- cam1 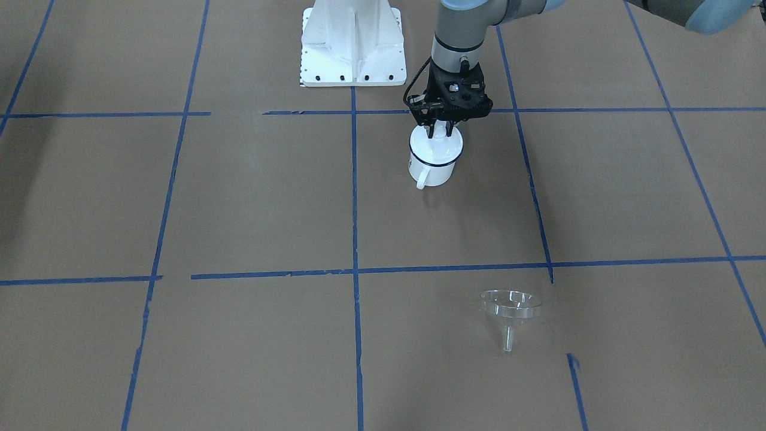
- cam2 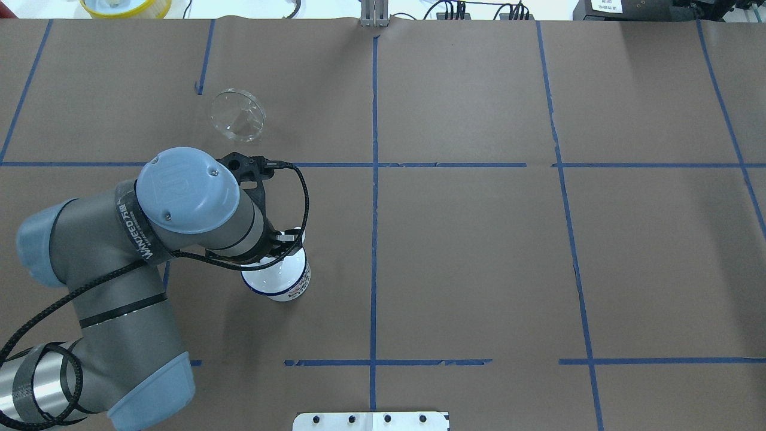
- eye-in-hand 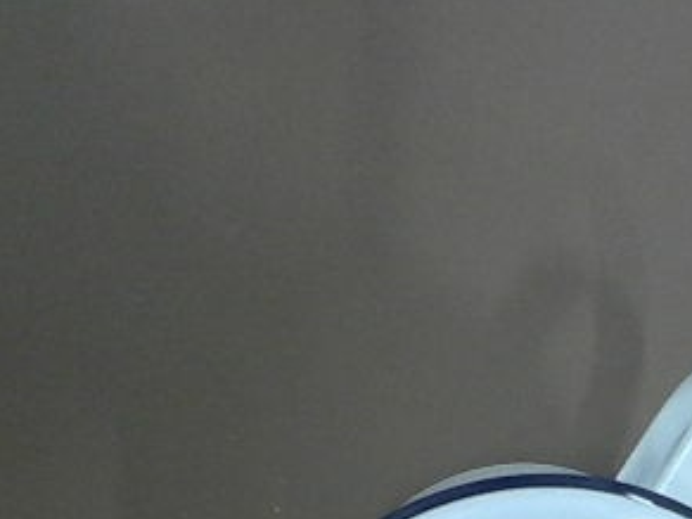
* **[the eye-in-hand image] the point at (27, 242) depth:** 29.7 cm
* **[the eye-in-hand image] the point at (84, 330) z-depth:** 29.3 cm
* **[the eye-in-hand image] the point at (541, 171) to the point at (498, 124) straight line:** 1.7 cm
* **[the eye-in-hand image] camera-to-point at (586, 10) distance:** 28.3 cm
